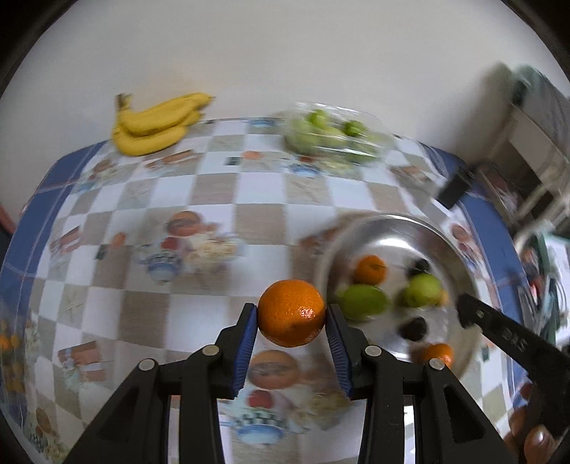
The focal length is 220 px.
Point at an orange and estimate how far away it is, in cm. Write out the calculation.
Location: (291, 306)
Edges: (257, 313), (325, 313)
Span in the image = 325 - 257 = 68 px
True span ~ 3.7 cm
Distance from the camera = focal length * true span / span in the image = 220 * 3.7 / 68 = 12.0 cm
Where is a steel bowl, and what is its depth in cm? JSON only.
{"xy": [400, 239], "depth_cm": 26.8}
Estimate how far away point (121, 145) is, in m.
0.295
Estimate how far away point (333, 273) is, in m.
0.225
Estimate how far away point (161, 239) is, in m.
0.243
